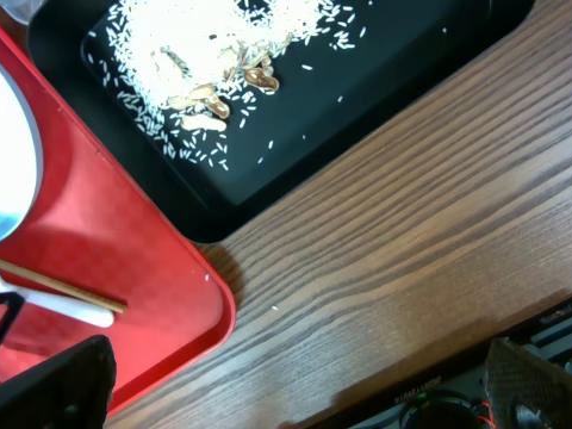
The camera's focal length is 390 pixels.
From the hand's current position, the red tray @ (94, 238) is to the left.
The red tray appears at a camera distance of thirty-three centimetres.
